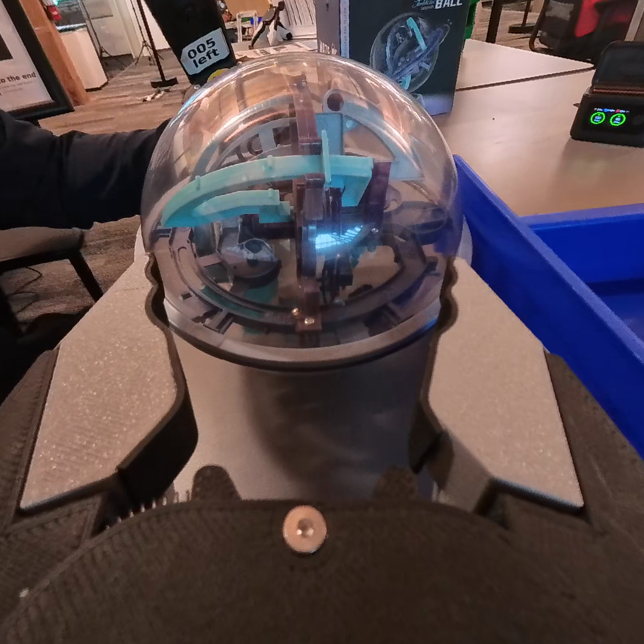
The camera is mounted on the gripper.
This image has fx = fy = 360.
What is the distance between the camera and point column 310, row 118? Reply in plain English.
Relative to the camera, point column 310, row 118 sits at a depth of 12.1 cm.
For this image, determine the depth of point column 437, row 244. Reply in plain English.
Point column 437, row 244 sits 13.5 cm from the camera.
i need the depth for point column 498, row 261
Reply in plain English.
The depth of point column 498, row 261 is 15.9 cm.
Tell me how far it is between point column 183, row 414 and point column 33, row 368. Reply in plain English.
A string stretched from point column 183, row 414 to point column 33, row 368 would measure 3.7 cm.
